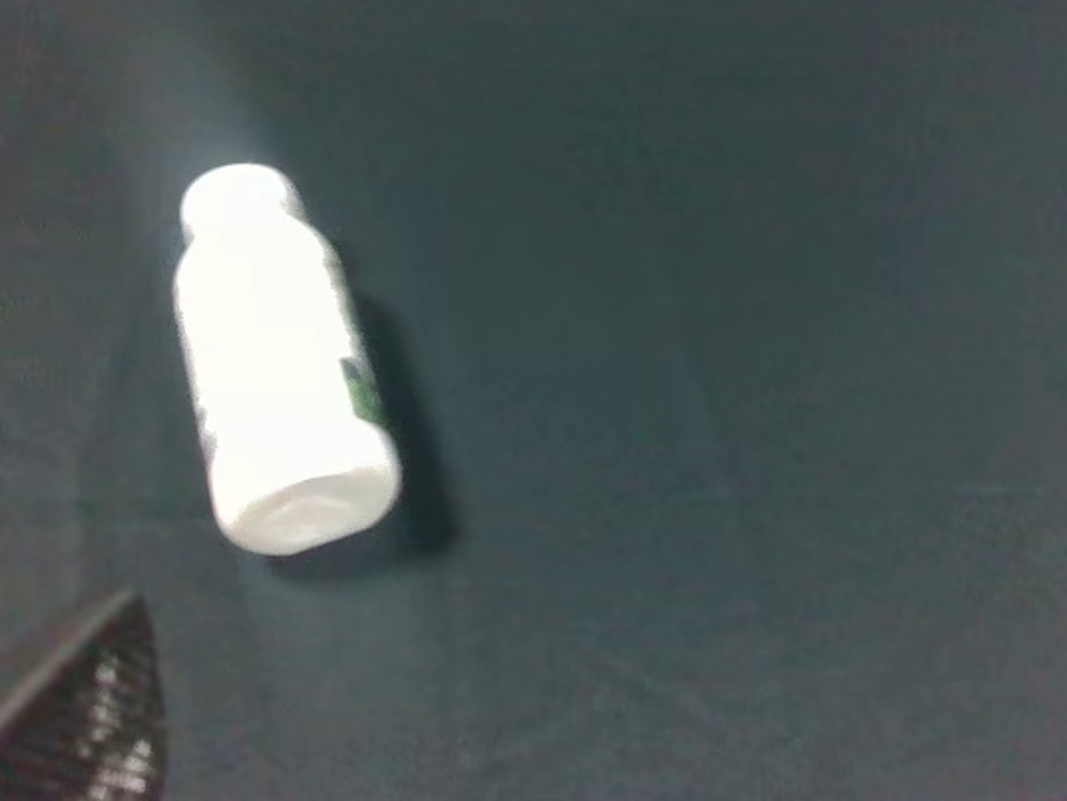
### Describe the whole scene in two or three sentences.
A white bottle with a white cap lies on its side on a dark, grey-green surface, with its base towards the bottom of the photo. A small patch of green shows on its right side, and it casts a dark shadow to the right. A dark, ridged gripper finger pokes in at the bottom left corner.

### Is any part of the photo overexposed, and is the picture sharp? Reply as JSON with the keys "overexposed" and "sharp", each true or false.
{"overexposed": true, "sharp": false}

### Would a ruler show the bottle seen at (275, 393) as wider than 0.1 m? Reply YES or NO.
NO

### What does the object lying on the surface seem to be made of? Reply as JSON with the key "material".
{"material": "plastic"}

